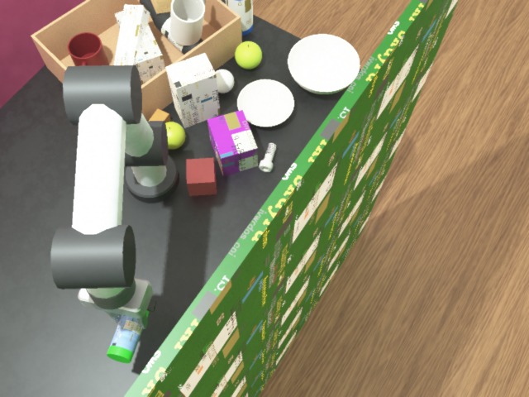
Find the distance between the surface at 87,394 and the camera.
The depth is 3.7ft.

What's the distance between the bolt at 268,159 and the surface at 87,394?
Best guess: 2.1ft.

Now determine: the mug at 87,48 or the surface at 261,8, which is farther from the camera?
It's the surface at 261,8.

